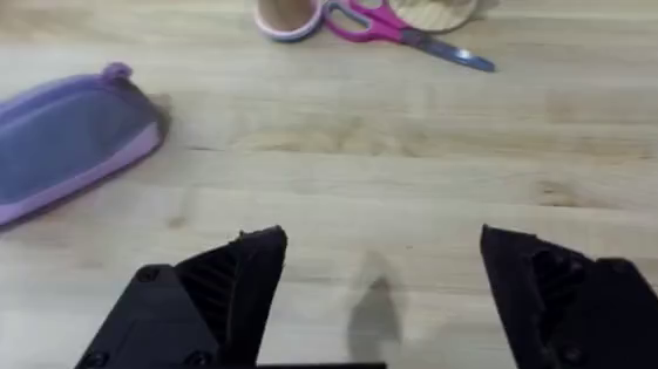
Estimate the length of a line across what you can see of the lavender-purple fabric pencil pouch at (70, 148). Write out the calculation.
Actual size ≈ 10.6 cm
Opposite edges: (41, 85), (87, 185)
Apparent size = sqrt((87 - 41)^2 + (185 - 85)^2) = 110 px
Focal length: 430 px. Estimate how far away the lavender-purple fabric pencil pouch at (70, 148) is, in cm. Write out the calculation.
Distance = focal length * actual size / apparent size = 430 * 10.6 / 110 = 41.4 cm
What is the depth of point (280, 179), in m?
0.444
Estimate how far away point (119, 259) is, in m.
0.428
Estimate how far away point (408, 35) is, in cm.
48.1
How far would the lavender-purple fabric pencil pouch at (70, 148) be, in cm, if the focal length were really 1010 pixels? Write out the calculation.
Distance = focal length * actual size / apparent size = 1010 * 10.6 / 110 = 97.3 cm
